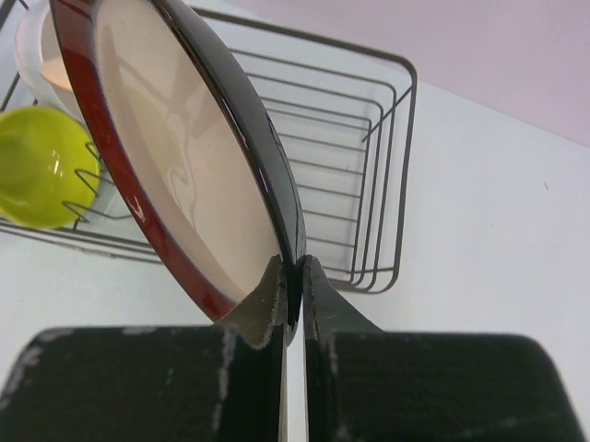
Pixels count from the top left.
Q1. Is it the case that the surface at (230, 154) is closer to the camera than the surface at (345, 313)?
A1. No.

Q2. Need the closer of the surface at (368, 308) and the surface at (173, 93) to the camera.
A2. surface at (173, 93)

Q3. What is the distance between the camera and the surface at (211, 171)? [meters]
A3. 0.192

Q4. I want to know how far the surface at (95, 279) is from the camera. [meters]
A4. 0.384

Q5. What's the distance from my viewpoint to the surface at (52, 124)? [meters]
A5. 0.339

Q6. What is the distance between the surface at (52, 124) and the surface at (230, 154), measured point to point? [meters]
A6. 0.269

